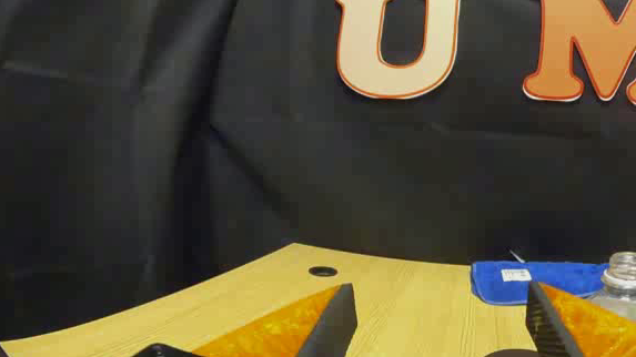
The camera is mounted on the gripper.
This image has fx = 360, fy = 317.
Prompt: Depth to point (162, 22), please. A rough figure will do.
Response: Around 75 cm.

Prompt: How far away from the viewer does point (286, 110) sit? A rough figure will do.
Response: That's 82 cm.

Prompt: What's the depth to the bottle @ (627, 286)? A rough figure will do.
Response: It's about 13 cm away.

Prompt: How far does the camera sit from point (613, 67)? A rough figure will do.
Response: Close to 46 cm.

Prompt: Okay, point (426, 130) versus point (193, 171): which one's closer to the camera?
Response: Point (426, 130) sits closer.

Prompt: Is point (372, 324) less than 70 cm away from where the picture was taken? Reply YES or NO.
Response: YES

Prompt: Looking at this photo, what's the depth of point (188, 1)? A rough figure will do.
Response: Estimated at 78 cm.

